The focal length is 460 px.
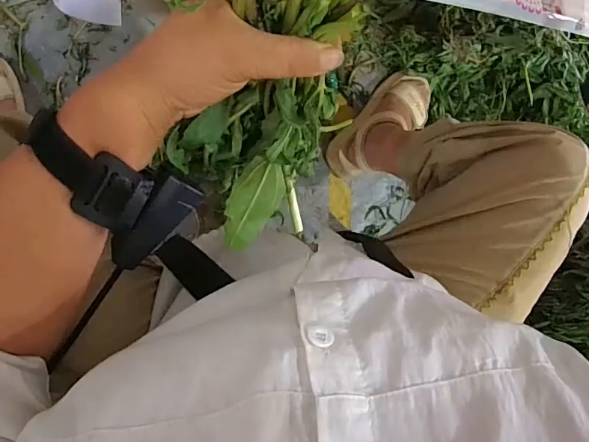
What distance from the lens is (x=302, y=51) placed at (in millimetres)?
212

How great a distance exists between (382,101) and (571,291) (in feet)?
1.634

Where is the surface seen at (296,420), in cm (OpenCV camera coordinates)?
(-0.1, 8.7, 18.6)

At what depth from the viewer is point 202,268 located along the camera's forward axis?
40.0cm

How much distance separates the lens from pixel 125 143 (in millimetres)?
221

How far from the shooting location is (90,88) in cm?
21.1

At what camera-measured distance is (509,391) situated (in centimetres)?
18.2

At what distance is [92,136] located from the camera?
0.213 metres

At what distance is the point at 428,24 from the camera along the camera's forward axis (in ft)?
2.612

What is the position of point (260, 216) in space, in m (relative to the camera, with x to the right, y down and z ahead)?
(-0.019, -0.002, 0.254)

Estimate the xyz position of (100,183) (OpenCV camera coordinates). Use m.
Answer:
(-0.101, -0.017, 0.223)

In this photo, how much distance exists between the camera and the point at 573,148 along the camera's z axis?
1.379 feet

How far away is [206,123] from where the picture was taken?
0.259 metres
